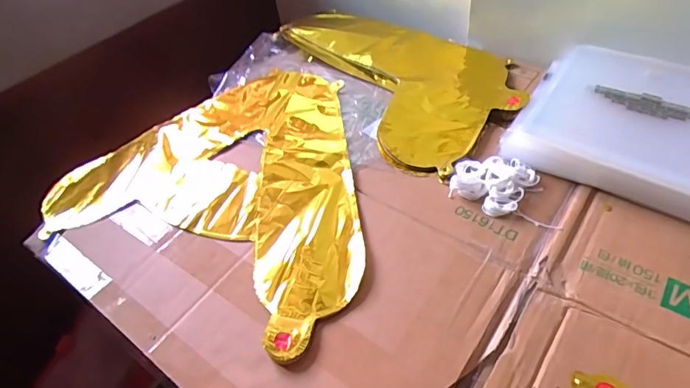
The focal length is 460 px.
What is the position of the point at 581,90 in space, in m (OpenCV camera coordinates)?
(0.282, -0.124, 0.547)

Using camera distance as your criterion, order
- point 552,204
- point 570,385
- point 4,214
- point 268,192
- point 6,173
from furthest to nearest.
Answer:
point 4,214
point 6,173
point 268,192
point 552,204
point 570,385

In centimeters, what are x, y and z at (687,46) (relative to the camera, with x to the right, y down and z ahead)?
(41.6, -17.8, 55.6)

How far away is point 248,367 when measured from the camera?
15.09 inches

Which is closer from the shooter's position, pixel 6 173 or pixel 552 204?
pixel 552 204

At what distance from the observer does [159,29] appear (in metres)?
0.897

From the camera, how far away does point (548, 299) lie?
393 millimetres

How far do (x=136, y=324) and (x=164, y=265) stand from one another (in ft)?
0.215

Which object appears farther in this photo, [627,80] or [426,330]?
[627,80]

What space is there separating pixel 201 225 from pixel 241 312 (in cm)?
12.5

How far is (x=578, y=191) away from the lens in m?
0.475

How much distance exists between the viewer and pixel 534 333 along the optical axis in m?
0.375

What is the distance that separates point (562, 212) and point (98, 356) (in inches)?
35.70

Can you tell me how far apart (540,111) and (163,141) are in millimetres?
477

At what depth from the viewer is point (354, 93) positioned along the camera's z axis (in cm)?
63.2

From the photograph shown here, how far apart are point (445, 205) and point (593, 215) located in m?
0.142

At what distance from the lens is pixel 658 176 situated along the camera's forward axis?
43.4cm

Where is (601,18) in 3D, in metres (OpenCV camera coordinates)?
(0.332, -0.227, 0.594)

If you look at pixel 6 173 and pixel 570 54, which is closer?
pixel 570 54

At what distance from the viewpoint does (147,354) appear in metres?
0.401

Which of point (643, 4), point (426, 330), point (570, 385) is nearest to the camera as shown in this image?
point (570, 385)

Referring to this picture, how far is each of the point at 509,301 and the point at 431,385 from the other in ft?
0.336

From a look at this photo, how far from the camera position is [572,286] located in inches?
15.68
